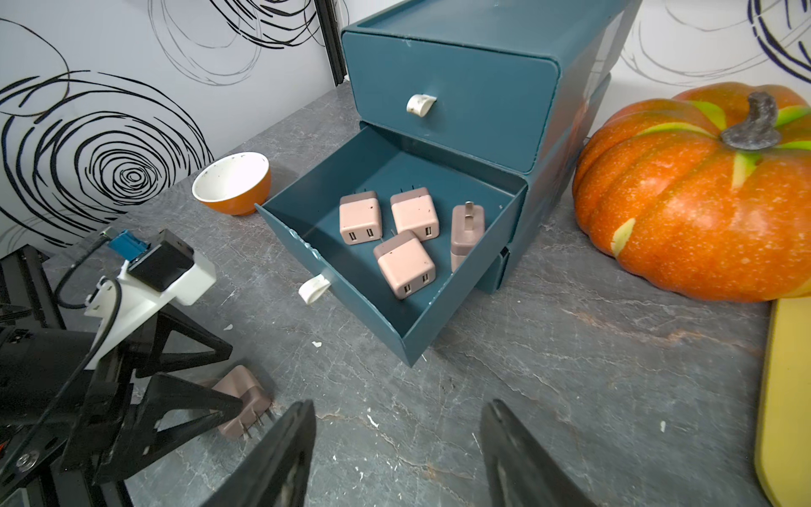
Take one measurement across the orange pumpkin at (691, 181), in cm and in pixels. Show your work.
True size ≈ 20.4 cm
Opposite edges: (691, 90), (691, 296)
Apparent size = 296 − 90 = 206 px
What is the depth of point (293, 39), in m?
0.684
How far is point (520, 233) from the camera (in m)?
0.269
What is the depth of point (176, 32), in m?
0.523
